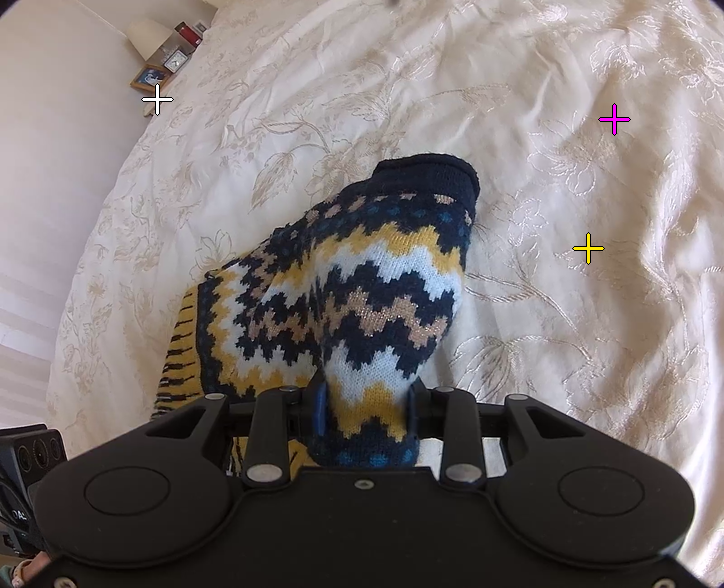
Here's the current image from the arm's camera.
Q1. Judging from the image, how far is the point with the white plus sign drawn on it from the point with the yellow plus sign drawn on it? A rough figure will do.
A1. roughly 182 centimetres

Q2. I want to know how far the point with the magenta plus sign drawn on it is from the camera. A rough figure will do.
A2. Looks like 16 centimetres.

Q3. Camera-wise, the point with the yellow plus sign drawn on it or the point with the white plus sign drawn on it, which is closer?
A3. That's the point with the yellow plus sign drawn on it.

